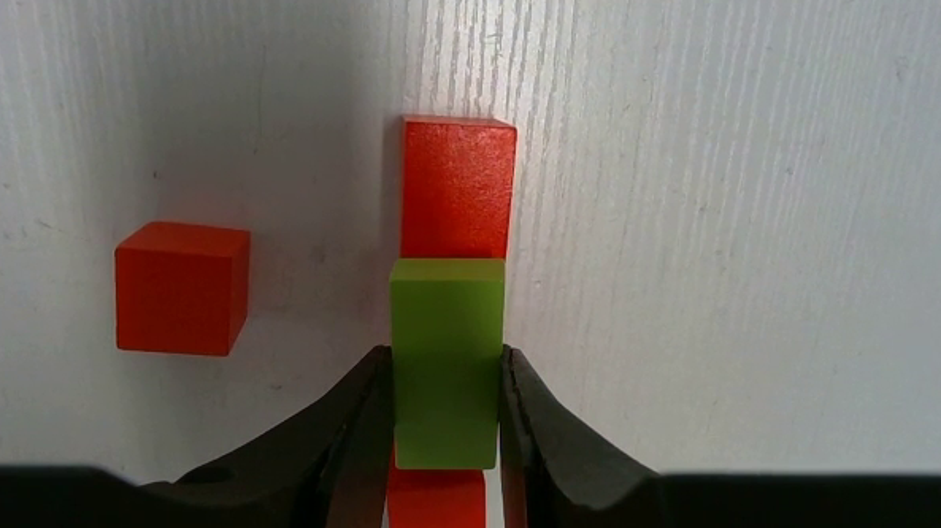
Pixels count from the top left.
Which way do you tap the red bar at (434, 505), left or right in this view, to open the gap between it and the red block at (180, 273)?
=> right
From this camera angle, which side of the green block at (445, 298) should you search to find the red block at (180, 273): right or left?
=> left
